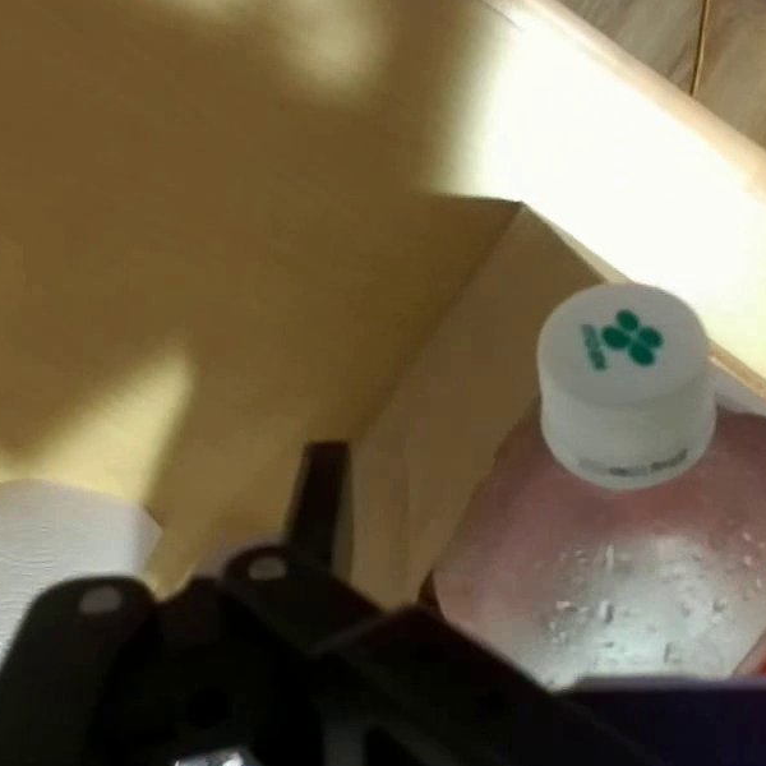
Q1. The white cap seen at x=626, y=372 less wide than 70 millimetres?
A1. yep

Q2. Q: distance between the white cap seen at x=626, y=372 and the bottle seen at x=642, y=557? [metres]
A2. 0.04 metres

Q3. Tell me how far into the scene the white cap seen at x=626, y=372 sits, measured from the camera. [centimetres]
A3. 16 centimetres

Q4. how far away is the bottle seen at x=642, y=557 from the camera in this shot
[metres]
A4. 0.17 metres

